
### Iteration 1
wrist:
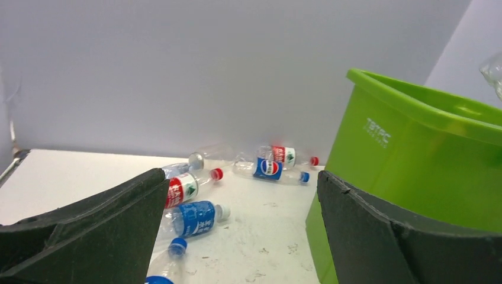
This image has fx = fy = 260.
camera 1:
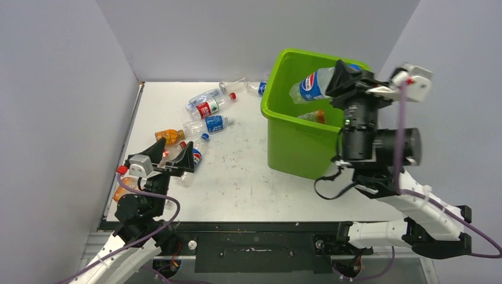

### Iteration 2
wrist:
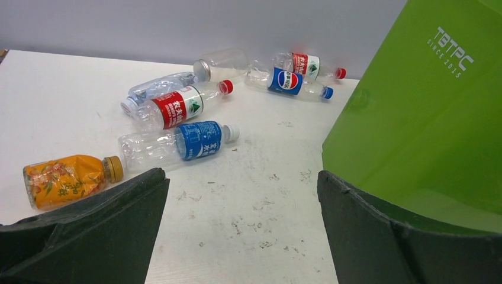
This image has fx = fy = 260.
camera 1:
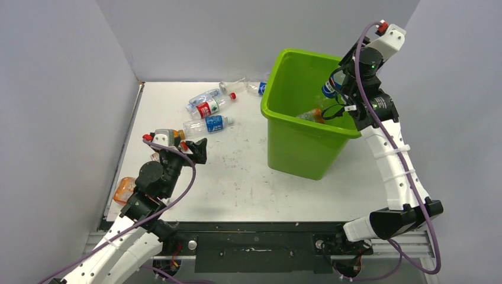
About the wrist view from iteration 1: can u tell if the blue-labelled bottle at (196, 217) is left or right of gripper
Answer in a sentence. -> The answer is left.
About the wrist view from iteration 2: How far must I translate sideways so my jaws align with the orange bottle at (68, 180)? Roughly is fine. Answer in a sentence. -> My estimate is 24 cm to the left.
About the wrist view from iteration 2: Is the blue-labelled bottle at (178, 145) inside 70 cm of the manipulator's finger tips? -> Yes.
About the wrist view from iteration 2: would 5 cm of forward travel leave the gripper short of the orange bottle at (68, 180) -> Yes.
